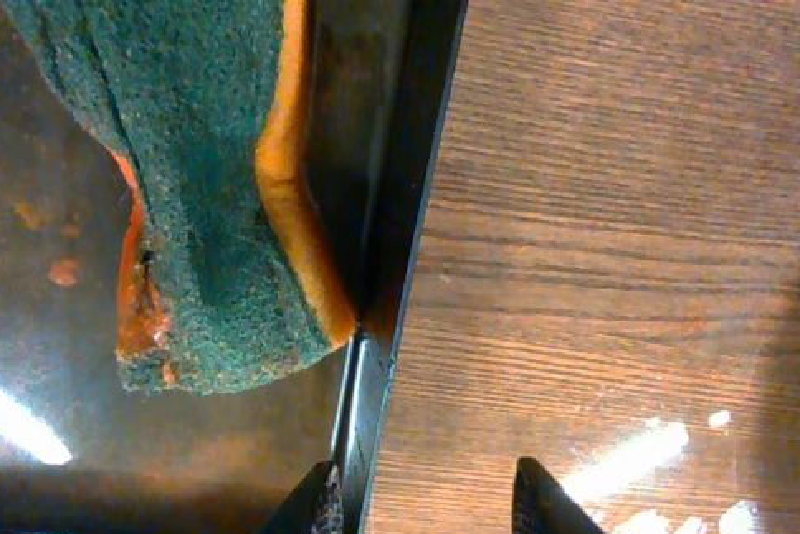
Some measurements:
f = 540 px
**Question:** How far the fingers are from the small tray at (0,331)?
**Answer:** 13.2 cm.

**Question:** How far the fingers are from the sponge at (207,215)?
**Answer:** 7.1 cm.

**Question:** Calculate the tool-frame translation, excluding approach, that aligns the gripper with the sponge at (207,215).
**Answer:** Left 4.6 cm, up 3.8 cm.

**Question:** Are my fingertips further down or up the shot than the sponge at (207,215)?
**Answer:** Down.

